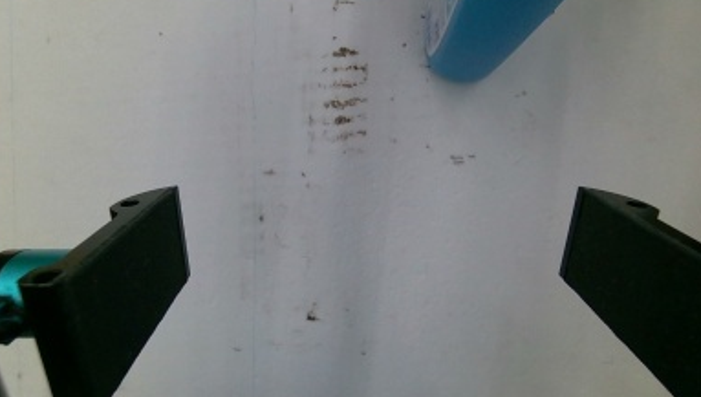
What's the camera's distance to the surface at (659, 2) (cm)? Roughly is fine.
25 centimeters

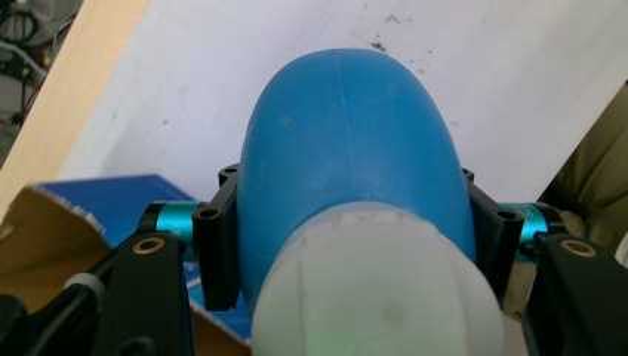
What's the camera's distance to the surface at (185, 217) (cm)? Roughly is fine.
9 centimeters

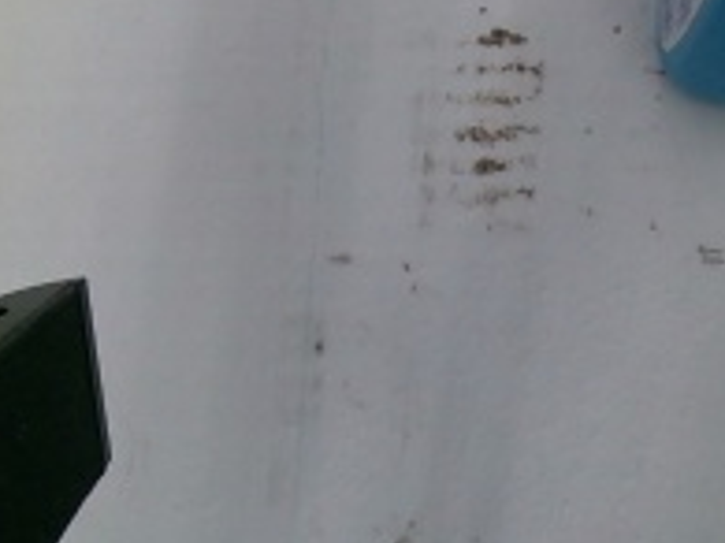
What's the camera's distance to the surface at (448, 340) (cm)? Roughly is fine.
28 centimeters

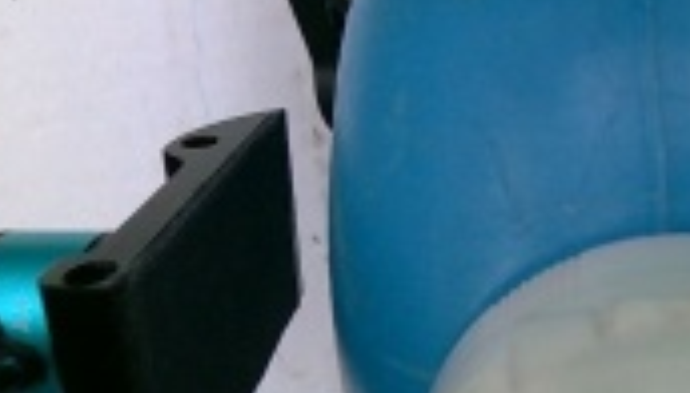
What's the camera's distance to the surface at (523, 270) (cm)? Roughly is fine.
6 centimeters

